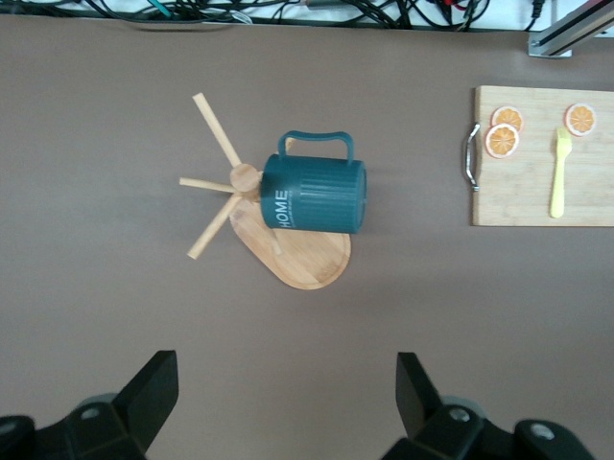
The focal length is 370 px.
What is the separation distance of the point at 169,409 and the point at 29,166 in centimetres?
58.9

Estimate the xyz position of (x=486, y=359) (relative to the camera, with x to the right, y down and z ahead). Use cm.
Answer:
(31.6, 22.5, 66.0)

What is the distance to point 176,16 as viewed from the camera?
0.579 metres

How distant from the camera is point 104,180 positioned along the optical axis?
22.71 inches

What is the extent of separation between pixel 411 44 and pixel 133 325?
65.0 cm

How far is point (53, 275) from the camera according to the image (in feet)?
1.880

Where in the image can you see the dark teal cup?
(316, 195)

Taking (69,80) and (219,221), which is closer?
(219,221)

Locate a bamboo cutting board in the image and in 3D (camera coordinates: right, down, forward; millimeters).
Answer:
[524,196], at (371, -65, 640)

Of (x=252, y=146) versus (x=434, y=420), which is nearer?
(x=434, y=420)

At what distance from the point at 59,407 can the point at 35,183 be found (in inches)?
13.91

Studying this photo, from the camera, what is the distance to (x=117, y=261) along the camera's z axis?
1.914ft

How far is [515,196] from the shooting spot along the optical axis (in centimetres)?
63.8

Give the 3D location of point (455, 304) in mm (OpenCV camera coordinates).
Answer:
(254, 123, 649)

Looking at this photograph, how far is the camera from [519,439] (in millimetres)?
96

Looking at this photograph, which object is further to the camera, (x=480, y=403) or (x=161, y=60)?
(x=480, y=403)

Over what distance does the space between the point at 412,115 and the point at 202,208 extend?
0.381 meters

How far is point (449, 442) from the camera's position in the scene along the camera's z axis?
9.5cm

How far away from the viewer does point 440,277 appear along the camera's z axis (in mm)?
645
